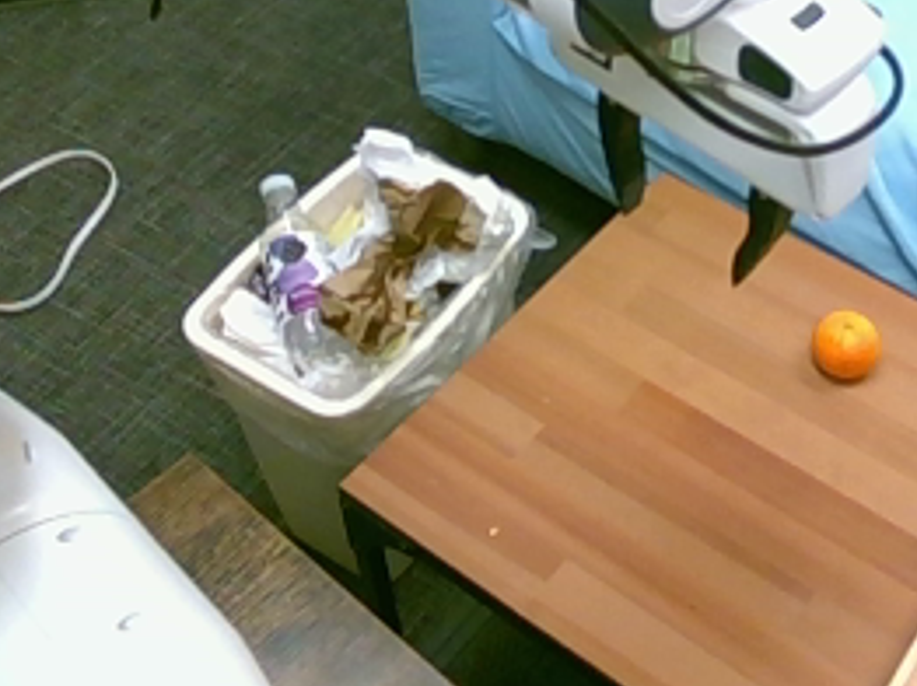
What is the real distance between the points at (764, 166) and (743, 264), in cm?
9.1
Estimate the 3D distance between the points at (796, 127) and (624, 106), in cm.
13.5
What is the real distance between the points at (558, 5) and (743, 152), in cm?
18.8
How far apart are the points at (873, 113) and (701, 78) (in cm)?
9.2
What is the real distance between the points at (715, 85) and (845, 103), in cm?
7.6
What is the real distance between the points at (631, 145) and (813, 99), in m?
0.17
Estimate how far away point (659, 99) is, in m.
0.77
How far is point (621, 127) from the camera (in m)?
0.83
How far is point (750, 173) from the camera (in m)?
0.76
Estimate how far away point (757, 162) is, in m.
0.74
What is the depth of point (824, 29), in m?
0.68
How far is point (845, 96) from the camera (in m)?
0.69
